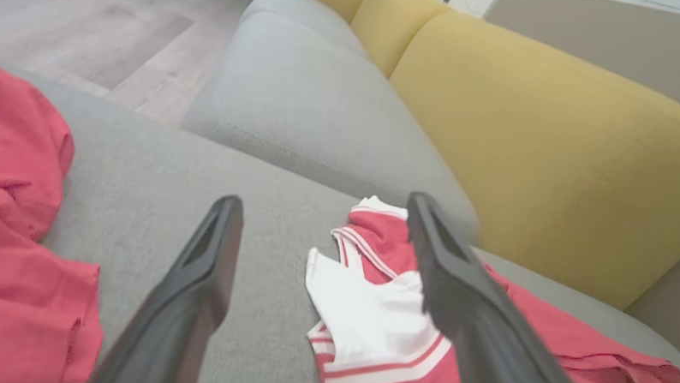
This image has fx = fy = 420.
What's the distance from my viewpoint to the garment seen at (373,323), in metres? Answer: 0.3
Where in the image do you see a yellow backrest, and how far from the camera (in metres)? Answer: (543,136), 0.8 m
